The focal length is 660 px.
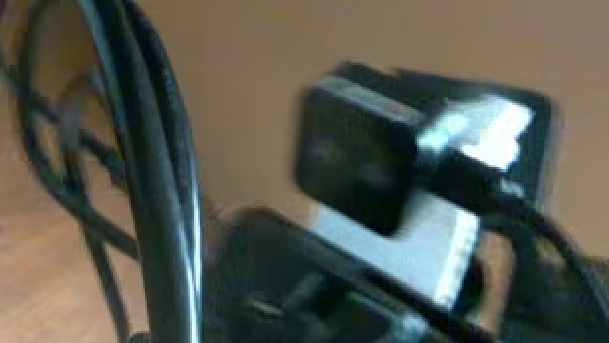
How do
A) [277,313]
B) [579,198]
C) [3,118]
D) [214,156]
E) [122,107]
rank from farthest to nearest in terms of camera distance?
[214,156] > [579,198] > [3,118] > [277,313] > [122,107]

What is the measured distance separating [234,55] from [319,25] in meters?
0.122

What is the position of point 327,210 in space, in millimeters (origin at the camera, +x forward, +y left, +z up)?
(223, -7, -13)

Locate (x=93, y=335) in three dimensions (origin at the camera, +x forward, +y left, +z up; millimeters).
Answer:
(617, 204, -159)

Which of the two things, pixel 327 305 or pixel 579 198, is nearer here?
pixel 327 305

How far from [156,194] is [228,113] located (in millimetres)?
820

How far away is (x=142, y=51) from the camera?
87 mm

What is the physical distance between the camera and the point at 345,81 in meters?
0.208

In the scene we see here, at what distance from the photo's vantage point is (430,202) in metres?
0.216

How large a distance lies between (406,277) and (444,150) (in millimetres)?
50

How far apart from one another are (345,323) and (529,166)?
12.1cm

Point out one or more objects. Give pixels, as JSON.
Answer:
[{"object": "cables", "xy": [130, 120]}]

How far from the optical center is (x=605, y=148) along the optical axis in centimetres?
76.6

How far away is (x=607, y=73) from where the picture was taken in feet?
2.453

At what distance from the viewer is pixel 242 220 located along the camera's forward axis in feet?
0.736

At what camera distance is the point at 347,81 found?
0.682 ft

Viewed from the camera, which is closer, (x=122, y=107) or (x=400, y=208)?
(x=122, y=107)

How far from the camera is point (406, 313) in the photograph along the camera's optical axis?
0.684ft
